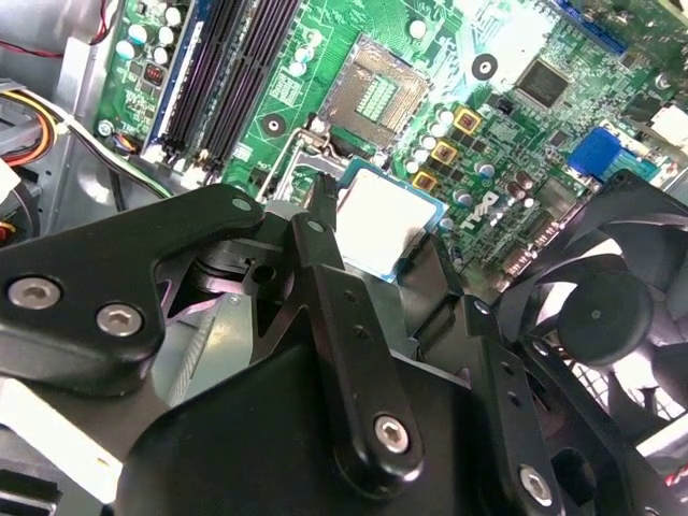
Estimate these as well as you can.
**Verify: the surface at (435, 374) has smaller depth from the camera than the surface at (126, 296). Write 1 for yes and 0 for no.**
0

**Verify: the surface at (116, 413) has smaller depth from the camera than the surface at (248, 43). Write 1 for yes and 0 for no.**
1

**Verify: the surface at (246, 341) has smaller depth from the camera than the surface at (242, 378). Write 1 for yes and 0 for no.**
0

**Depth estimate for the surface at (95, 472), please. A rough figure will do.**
I'd estimate 60 mm.

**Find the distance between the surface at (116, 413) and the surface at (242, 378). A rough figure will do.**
~19 mm

